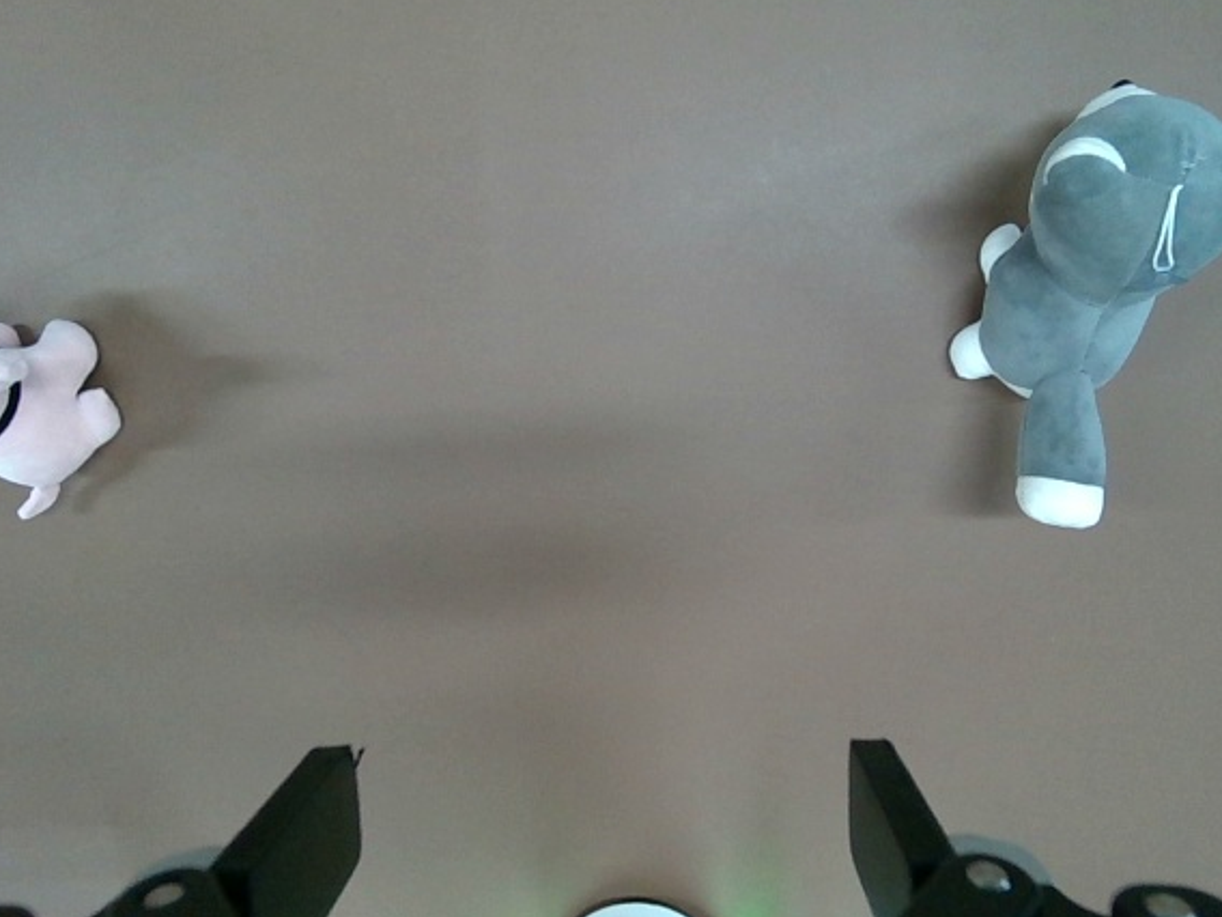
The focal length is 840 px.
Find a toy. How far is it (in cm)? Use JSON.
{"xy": [35, 427], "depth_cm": 57.0}
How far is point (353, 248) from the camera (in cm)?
60.9
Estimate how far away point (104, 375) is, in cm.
63.1
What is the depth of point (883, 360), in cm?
61.8
